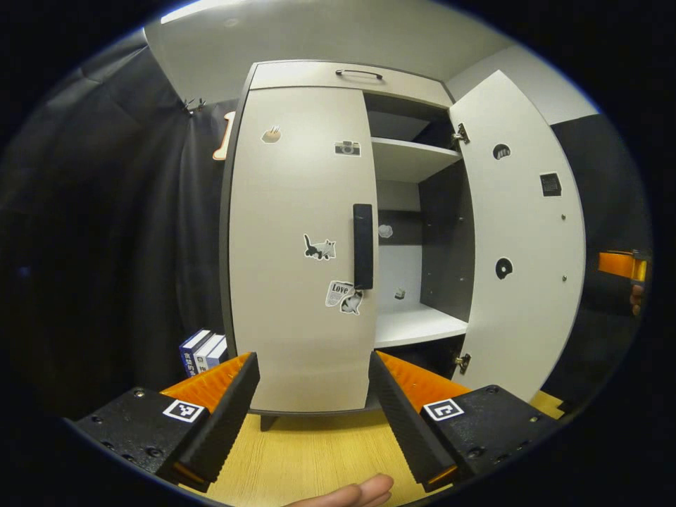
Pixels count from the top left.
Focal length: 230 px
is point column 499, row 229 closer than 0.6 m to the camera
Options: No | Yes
Yes
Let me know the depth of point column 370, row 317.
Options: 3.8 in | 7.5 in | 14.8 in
14.8 in
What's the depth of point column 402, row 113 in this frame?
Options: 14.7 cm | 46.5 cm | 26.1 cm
46.5 cm
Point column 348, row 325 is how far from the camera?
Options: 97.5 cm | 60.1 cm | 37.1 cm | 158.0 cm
37.1 cm
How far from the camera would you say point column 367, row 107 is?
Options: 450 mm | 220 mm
450 mm
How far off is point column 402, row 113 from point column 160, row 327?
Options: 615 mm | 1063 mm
1063 mm
